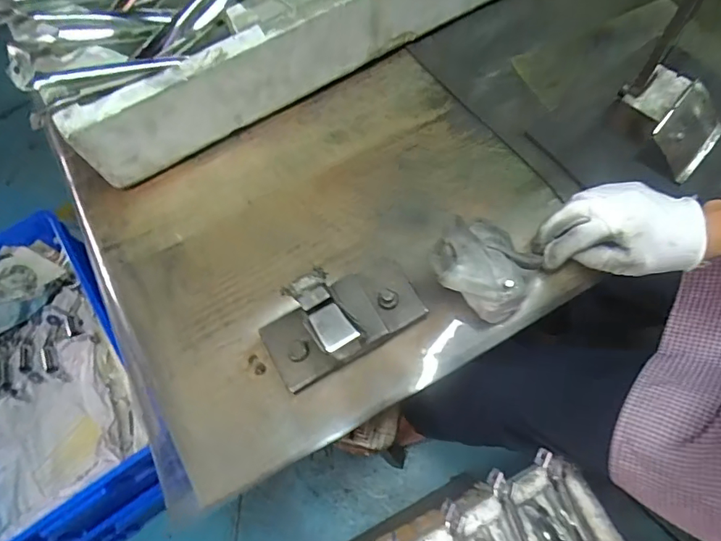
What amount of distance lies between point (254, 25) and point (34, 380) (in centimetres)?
80.0

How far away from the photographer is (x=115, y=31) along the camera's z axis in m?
0.476

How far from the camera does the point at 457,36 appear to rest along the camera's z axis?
1.810 ft

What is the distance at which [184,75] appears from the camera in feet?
1.448

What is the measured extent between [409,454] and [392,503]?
0.366ft

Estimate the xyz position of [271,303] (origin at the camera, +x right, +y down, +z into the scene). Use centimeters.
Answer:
(-7.7, 2.9, 43.6)

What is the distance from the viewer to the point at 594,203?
0.400m

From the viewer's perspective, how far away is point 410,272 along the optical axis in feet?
1.416

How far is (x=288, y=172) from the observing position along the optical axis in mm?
504

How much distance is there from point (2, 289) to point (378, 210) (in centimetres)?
88.9

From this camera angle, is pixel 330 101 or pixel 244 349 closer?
pixel 244 349

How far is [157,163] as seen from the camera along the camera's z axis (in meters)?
0.496

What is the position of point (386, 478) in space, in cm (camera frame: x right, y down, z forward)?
(6.1, 48.2, 112.5)

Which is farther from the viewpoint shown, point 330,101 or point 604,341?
point 604,341

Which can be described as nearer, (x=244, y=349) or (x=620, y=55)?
(x=244, y=349)

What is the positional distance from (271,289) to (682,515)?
471 millimetres

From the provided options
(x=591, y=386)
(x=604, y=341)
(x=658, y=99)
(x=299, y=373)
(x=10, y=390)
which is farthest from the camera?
(x=10, y=390)

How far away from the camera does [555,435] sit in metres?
0.545

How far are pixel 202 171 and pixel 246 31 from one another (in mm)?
143

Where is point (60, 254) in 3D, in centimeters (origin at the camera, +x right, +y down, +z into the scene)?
(-59.4, -3.2, 101.4)

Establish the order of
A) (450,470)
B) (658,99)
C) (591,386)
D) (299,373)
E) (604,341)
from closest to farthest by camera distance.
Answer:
1. (299,373)
2. (658,99)
3. (591,386)
4. (604,341)
5. (450,470)

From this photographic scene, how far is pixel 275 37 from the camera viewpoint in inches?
17.68

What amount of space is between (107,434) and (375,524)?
0.602 meters
